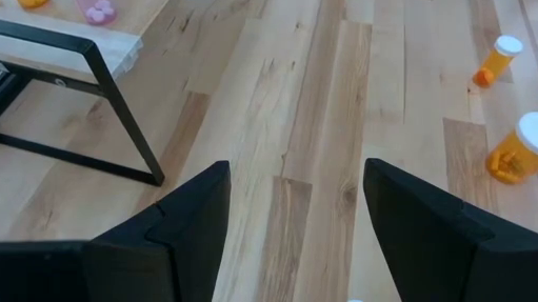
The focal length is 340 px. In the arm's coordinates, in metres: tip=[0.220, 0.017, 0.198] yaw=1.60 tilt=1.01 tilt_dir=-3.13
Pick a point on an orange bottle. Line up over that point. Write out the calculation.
Orange bottle: at (509, 45)
Spot straight below the gripper: (271, 299)
Offset right in the image ~ 0.259 m
Offset up in the image ~ 0.239 m
Image right, in the arm's axes = (cos(yaw), sin(yaw)) = (cos(1.60), sin(1.60)) = (-0.029, 1.000)
Image up, in the arm's axes = (-sin(yaw), cos(yaw)) = (-1.000, -0.029)
Move = offset right * image right + offset up * image up = 0.259 * (-0.029, 1.000) + 0.239 * (-1.000, -0.029) = (-0.247, 0.252) m
Target = tip + move = (0.220, 0.017) + (-0.247, 0.252) = (-0.027, 0.269) m
Distance to move = sqrt((-0.247)**2 + 0.252**2) = 0.353 m
Lined up before moving (within 0.02 m)? 0.353 >= 0.02, so no
